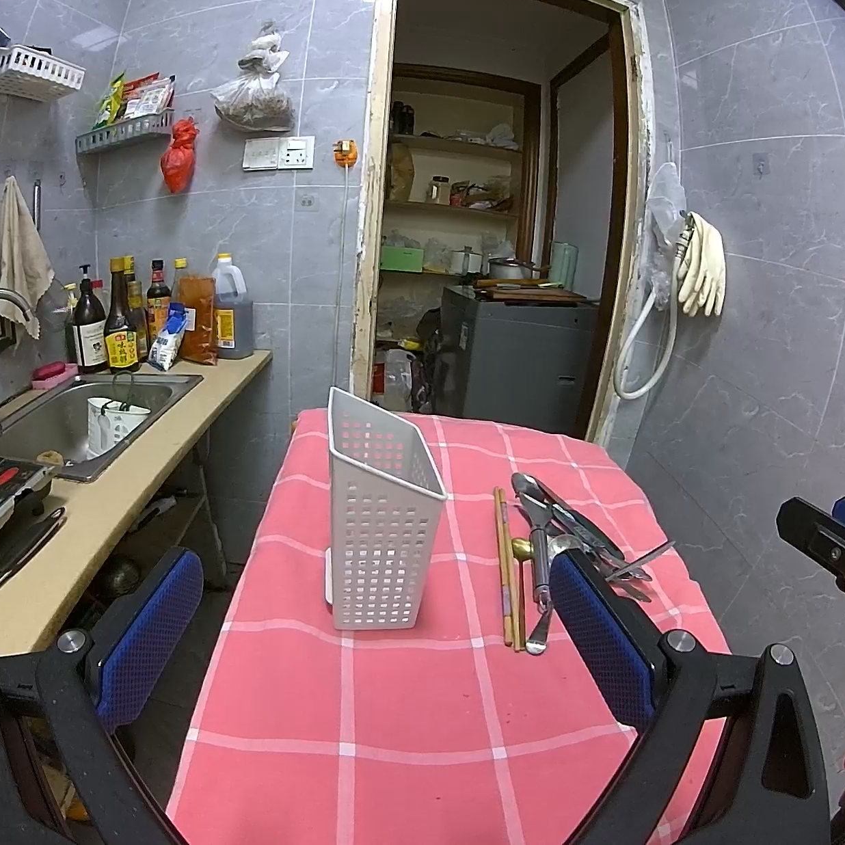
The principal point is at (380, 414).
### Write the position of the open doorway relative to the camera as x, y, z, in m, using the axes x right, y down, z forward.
[0.688, -1.123, 2.080]

